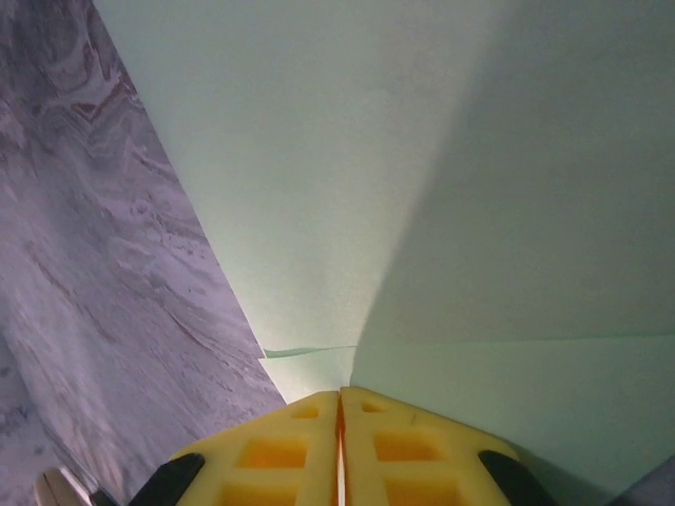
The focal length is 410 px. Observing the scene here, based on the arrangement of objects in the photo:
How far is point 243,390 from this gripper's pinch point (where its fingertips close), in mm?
46

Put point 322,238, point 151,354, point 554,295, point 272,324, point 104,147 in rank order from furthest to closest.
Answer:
point 151,354 → point 104,147 → point 272,324 → point 322,238 → point 554,295

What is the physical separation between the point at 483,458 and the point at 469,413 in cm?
1.1

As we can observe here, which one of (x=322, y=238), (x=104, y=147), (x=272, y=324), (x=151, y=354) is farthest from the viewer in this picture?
(x=151, y=354)

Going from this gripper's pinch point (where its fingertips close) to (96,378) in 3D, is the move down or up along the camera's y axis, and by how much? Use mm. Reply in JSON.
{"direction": "down", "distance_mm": 42}

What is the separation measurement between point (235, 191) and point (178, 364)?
89 millimetres

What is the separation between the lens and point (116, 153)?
5.19 inches

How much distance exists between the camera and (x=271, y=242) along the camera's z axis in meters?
0.093

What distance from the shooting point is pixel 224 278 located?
112 mm

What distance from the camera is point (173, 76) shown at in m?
0.097

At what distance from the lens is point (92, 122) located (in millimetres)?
136

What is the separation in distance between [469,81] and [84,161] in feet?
0.487

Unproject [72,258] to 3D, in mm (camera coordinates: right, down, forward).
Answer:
(-133, 3, 204)

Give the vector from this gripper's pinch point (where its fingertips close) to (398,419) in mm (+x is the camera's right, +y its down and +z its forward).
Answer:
(10, -5, -18)

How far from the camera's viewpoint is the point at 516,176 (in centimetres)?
5.5

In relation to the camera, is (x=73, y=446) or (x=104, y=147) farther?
(x=73, y=446)

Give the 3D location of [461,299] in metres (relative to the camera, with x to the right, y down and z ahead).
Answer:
(0.020, 0.007, 0.066)

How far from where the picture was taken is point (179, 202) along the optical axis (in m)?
0.115

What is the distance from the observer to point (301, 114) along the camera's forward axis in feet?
0.247

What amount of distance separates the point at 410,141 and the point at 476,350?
3.5cm

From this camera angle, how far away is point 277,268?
0.095 m

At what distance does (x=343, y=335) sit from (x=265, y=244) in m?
0.028

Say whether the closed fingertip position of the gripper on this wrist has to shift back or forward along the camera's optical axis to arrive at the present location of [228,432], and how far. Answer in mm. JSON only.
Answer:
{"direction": "back", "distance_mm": 22}

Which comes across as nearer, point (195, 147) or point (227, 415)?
point (195, 147)

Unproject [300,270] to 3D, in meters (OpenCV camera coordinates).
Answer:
(-0.008, 0.004, 0.090)

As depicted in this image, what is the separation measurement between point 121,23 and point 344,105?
7.5cm

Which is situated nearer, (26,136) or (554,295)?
(554,295)
